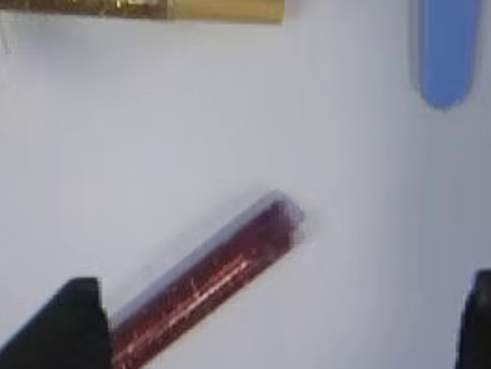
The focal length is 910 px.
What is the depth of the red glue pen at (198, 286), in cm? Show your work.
Actual size ~ 1.6 cm
Opposite edges: (184, 268), (216, 308)
Apparent size = sqrt((216 - 184)**2 + (308 - 268)**2) = 51 px
Distance from the camera = focal length * actual size / apparent size = 910 * 1.6 / 51 = 28.5 cm
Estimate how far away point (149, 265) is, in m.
0.280
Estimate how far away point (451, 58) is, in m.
0.266
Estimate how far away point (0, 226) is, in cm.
27.4
